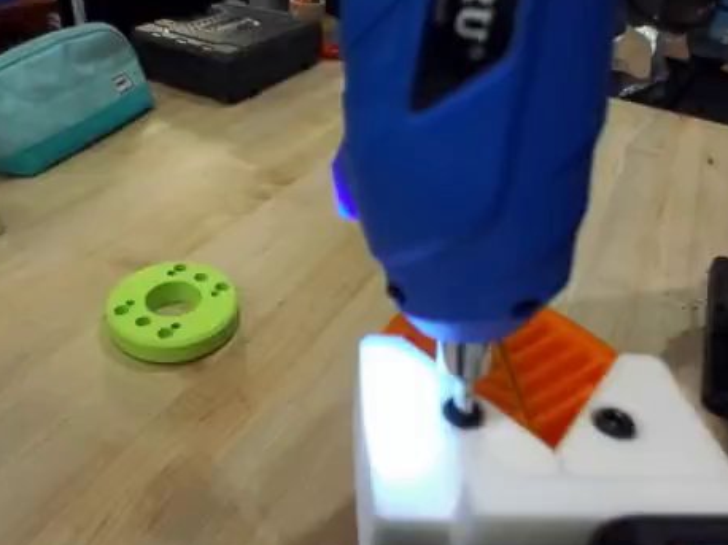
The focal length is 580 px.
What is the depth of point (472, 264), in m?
0.113
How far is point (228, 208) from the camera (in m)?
0.530
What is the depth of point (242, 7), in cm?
85.6
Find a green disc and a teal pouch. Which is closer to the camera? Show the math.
Green disc: at (174, 304), depth ≈ 41.9 cm
Teal pouch: at (50, 94), depth ≈ 55.6 cm
Comparison: 41.9 < 55.6
Answer: green disc
